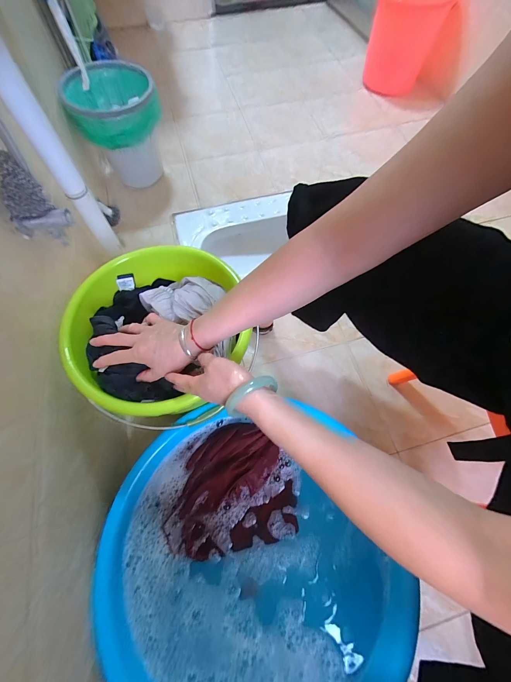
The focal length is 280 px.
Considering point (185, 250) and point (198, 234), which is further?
point (198, 234)

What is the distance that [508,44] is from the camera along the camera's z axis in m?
0.17

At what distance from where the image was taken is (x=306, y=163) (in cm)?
107.7

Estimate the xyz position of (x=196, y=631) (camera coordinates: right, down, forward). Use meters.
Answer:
(-0.090, 0.446, 0.423)

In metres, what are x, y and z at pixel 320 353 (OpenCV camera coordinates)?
(0.181, 0.034, 0.763)

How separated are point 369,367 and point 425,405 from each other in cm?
15.8

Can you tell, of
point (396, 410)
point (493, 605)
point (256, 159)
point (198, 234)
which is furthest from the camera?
point (256, 159)

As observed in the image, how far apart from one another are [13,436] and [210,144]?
115.3 cm

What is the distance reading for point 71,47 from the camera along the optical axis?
64.9cm

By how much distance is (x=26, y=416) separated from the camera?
1.291 feet

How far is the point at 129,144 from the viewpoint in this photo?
83.4 centimetres

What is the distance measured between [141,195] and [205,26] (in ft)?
3.60

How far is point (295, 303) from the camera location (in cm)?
33.8

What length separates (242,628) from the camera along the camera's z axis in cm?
42.5

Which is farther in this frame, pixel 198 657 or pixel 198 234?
pixel 198 234

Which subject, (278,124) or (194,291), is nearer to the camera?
(194,291)

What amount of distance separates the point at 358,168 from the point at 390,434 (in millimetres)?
1029

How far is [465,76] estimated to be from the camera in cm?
115.1

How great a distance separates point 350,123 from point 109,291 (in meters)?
1.24

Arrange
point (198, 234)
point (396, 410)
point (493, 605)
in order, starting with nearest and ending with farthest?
point (493, 605) → point (396, 410) → point (198, 234)

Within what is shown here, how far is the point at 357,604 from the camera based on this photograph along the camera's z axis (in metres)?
0.43

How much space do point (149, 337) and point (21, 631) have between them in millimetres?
354

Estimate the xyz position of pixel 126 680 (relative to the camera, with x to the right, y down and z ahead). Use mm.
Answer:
(-186, 488, 396)
